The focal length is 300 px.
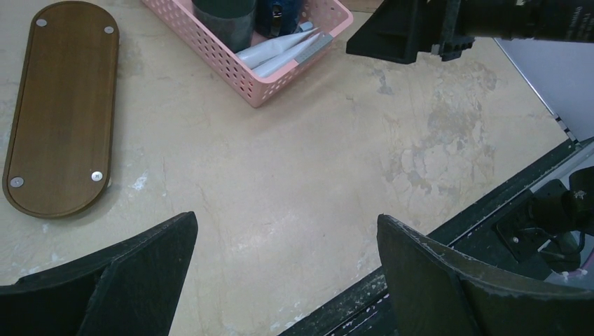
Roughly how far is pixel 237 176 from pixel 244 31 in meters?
0.211

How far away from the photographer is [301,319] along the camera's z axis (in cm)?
38.2

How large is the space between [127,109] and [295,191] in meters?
0.260

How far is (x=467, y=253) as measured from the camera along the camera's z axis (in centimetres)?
47.1

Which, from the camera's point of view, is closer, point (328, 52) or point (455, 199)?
point (455, 199)

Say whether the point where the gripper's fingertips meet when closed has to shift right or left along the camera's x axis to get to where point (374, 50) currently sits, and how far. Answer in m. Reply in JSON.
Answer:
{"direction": "right", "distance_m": 0.079}

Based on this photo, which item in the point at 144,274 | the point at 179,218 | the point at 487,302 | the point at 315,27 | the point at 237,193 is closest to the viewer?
the point at 487,302

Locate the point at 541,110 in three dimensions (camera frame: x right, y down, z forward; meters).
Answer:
(0.516, -0.127, 0.642)

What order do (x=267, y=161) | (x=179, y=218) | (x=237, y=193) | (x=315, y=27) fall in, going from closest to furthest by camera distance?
1. (x=179, y=218)
2. (x=237, y=193)
3. (x=267, y=161)
4. (x=315, y=27)

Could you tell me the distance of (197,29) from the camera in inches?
16.05

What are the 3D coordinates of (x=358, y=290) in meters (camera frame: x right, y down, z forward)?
(0.080, 0.166, 0.414)

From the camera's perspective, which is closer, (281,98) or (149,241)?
(149,241)

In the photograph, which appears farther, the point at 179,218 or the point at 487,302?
the point at 179,218

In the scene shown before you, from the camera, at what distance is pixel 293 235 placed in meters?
0.415

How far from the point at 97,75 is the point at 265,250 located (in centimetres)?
32.0

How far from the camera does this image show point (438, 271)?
0.270ft

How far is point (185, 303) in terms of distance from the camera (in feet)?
1.164

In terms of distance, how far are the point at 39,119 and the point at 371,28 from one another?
15.51 inches

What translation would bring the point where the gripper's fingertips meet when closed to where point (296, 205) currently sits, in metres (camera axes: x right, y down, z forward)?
(0.001, 0.027, 0.283)

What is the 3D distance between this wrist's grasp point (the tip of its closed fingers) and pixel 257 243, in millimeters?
266

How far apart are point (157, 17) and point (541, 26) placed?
0.504m

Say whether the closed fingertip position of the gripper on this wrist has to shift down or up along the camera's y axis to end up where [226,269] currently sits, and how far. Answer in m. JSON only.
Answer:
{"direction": "down", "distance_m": 0.102}

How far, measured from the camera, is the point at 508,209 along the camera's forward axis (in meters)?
0.523

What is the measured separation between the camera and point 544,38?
0.767ft

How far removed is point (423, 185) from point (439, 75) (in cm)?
24.6

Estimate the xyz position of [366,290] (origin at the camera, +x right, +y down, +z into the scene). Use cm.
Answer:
(9.1, 16.7, 41.6)

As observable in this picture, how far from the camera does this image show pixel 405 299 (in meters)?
0.108
